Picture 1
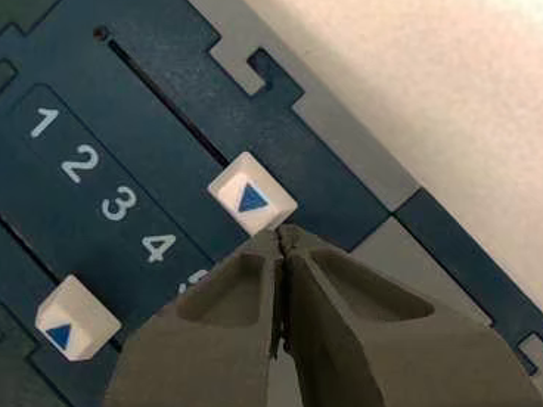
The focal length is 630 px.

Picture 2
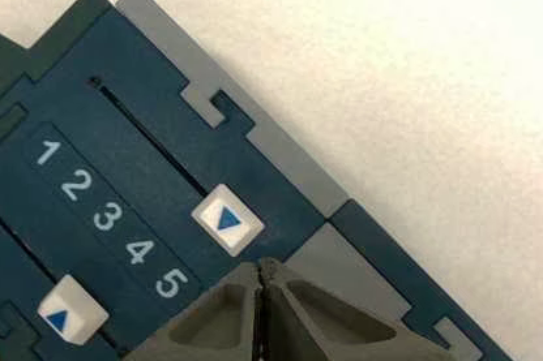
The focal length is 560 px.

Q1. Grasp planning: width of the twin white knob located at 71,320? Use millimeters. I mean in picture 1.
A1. 19 millimeters

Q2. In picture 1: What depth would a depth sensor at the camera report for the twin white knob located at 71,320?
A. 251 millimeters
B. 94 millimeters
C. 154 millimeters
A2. C. 154 millimeters

